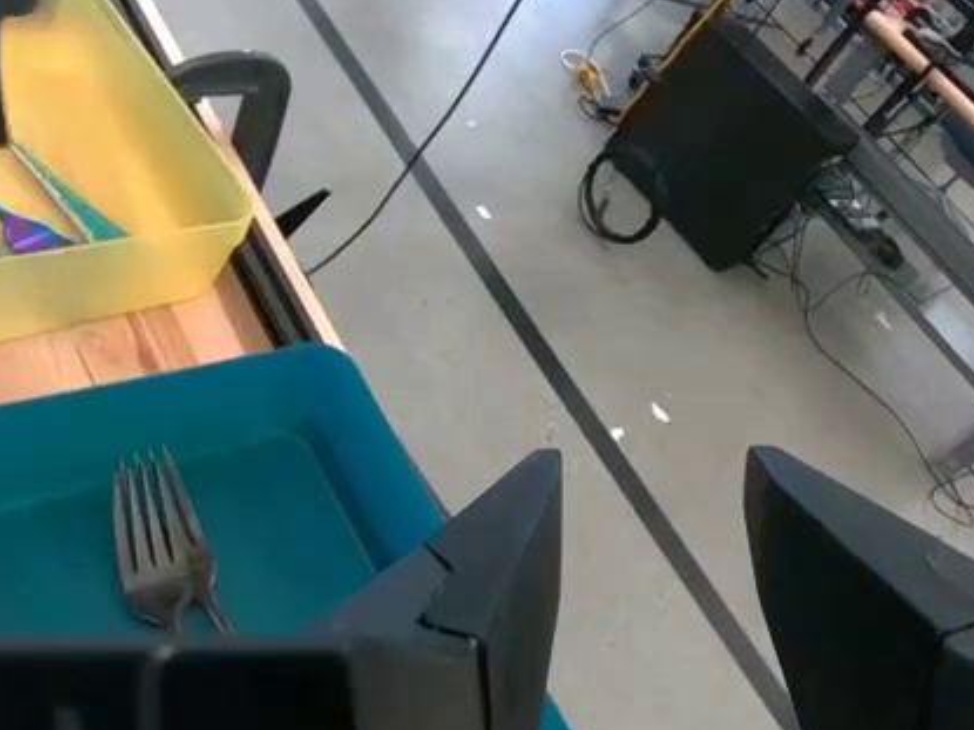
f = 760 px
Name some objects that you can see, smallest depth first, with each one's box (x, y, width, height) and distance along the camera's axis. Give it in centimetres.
silver fork: [113, 460, 82, 174]; 32.8 cm
silver fork: [150, 448, 85, 186]; 34.2 cm
teal utensil: [12, 143, 115, 99]; 42.1 cm
black computer tower: [608, 19, 249, 251]; 223.0 cm

